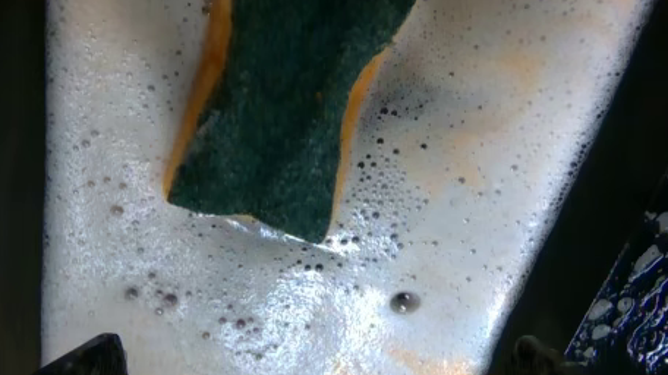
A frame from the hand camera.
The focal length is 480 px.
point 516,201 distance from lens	18.3 centimeters
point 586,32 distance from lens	15.9 centimeters
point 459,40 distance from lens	15.6 centimeters
